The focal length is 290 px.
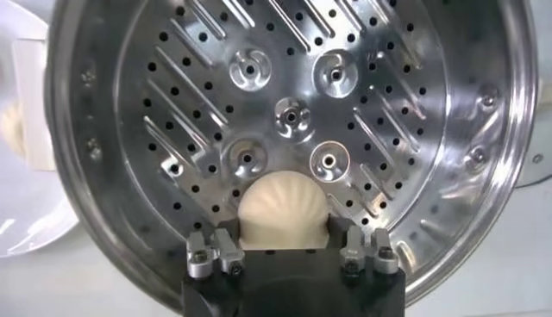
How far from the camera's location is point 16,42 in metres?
0.17

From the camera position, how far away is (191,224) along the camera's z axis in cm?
25.0

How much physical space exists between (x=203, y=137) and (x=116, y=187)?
0.247ft

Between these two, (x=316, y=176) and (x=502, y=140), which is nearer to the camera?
(x=502, y=140)

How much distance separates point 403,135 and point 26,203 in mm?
460

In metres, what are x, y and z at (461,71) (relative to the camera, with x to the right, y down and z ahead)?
(0.149, -0.074, 0.228)

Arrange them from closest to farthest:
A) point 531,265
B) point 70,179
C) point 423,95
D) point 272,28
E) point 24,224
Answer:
point 70,179 < point 272,28 < point 423,95 < point 24,224 < point 531,265

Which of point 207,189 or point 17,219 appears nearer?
point 207,189

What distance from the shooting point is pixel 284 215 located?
226 millimetres

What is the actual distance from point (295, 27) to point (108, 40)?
13.7cm

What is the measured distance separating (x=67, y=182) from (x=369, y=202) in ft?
0.77

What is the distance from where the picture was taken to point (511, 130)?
0.621 feet

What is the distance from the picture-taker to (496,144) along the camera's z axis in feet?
0.66

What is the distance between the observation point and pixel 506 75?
189 millimetres

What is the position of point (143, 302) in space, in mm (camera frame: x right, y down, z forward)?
(-198, 205, 415)

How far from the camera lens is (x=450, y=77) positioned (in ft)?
0.79

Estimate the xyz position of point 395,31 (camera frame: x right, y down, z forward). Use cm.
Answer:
(9.9, -11.1, 23.7)

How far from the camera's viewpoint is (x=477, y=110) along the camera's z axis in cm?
21.9

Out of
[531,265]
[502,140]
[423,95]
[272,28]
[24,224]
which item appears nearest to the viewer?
[502,140]

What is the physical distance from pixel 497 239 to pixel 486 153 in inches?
14.56

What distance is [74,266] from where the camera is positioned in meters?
0.39

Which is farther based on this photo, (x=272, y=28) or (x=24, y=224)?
(x=24, y=224)

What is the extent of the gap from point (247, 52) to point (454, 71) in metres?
0.17
